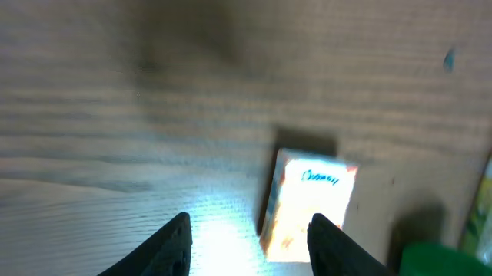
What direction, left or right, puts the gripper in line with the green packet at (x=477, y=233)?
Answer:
right
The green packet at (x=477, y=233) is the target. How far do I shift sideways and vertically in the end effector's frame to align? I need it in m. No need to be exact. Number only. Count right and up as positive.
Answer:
(0.22, -0.11)
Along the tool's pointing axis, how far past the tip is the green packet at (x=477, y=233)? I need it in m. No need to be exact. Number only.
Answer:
0.10
